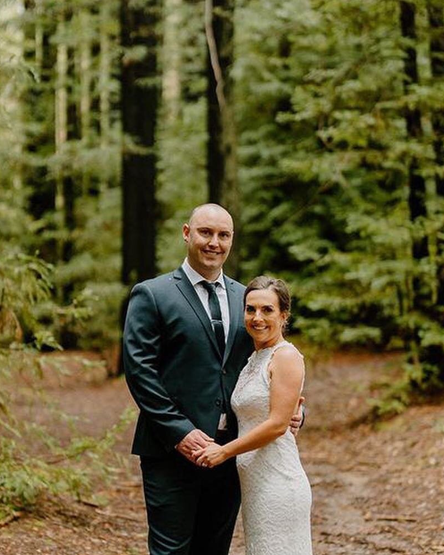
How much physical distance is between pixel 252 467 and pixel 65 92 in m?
20.7

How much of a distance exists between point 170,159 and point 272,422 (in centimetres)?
1700

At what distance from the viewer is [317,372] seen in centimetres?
1780

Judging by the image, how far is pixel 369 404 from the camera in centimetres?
1305

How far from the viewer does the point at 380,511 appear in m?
9.23

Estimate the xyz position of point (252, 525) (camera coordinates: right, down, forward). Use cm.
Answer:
(14, 117, 460)

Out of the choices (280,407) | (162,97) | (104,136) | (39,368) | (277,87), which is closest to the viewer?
(280,407)

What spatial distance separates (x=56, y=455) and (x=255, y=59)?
11.0 m

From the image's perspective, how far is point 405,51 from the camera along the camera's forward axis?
12.5 meters

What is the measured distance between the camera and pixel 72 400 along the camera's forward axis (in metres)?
15.9

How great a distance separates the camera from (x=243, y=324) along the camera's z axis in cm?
486

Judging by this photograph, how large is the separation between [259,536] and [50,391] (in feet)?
43.7

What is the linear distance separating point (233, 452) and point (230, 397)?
1.12ft

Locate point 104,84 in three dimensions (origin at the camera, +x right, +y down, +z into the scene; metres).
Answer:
(-2.79, -4.57, 22.94)

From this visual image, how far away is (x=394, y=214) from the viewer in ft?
43.4

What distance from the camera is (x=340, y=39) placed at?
1414cm

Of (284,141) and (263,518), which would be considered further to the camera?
(284,141)

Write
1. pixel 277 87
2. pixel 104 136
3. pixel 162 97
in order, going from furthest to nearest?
pixel 162 97 → pixel 104 136 → pixel 277 87

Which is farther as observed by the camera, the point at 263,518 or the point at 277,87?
the point at 277,87

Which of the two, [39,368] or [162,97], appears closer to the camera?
[39,368]

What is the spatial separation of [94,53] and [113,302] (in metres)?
9.42

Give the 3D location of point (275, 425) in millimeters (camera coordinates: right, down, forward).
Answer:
(244, 676, 4452)

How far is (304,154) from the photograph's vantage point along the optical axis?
1687 cm
